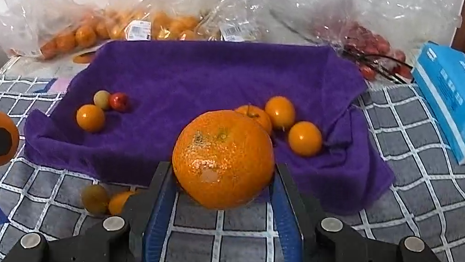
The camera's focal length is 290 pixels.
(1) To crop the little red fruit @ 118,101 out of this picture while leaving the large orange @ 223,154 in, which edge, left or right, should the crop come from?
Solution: Left
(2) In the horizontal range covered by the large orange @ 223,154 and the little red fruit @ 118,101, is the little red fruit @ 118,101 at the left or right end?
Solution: Left
